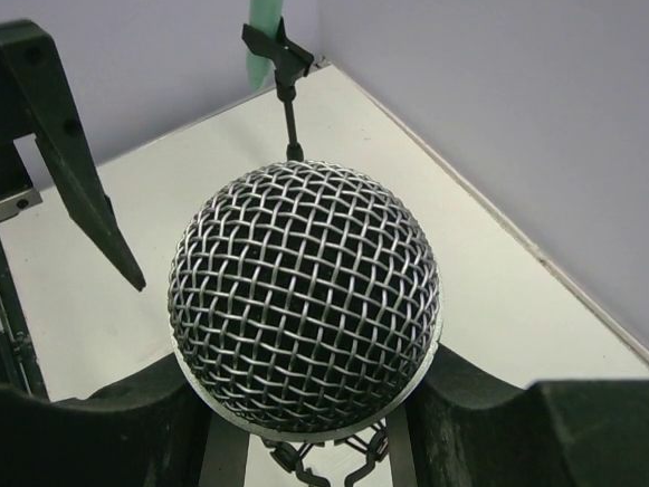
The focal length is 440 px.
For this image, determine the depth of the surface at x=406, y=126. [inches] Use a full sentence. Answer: Looking through the camera, the surface at x=406, y=126 is about 33.1 inches away.
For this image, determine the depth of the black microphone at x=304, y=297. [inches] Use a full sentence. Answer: Looking through the camera, the black microphone at x=304, y=297 is about 2.8 inches away.
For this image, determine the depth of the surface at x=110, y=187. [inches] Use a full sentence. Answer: Looking through the camera, the surface at x=110, y=187 is about 31.2 inches away.
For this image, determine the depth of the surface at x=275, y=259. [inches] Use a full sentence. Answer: Looking through the camera, the surface at x=275, y=259 is about 2.8 inches away.
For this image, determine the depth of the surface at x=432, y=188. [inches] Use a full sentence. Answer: Looking through the camera, the surface at x=432, y=188 is about 29.9 inches away.
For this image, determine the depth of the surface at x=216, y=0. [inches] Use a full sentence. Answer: Looking through the camera, the surface at x=216, y=0 is about 30.4 inches away.
